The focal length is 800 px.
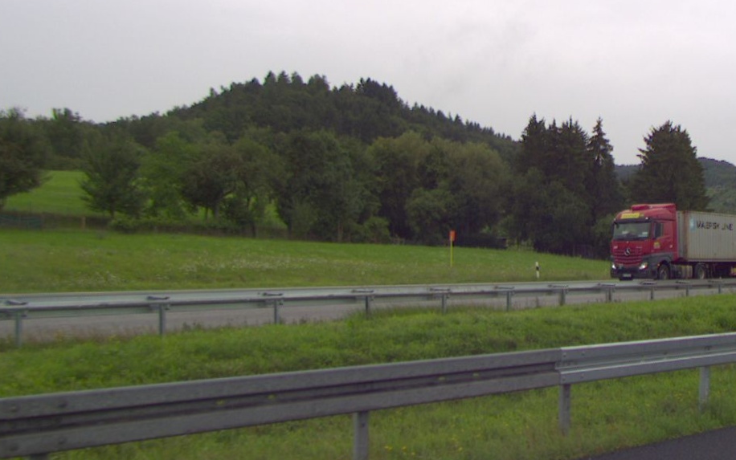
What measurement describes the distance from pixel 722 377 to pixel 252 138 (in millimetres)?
64581

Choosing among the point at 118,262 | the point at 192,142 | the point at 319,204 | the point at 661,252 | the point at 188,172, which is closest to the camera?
the point at 118,262

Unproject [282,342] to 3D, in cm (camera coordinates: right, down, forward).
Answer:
(-92, 121, 916)

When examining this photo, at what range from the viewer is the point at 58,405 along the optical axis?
746cm

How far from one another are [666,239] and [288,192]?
4219 centimetres

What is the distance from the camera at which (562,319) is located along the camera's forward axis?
11290mm

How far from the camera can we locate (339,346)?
9.35m

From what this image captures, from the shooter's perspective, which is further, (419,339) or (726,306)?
(726,306)

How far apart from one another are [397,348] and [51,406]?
11.8 feet

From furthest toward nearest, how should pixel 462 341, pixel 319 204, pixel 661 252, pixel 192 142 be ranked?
1. pixel 319 204
2. pixel 192 142
3. pixel 661 252
4. pixel 462 341

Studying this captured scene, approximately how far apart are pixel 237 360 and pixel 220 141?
192ft

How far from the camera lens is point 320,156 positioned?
75003 millimetres

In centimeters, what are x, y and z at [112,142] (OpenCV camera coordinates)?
(-1736, -582, 5969)

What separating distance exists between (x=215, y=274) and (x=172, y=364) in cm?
2700

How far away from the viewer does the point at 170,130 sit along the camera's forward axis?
6604 centimetres

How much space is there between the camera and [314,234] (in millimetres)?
73856

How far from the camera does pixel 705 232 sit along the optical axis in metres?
40.0

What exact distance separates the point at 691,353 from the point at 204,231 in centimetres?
5646

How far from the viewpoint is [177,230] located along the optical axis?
193 ft

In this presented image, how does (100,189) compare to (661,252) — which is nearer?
(661,252)

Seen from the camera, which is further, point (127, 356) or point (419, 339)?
point (419, 339)

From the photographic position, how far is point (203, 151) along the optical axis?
222 feet

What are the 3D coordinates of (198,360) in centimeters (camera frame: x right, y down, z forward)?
(-167, 128, 848)
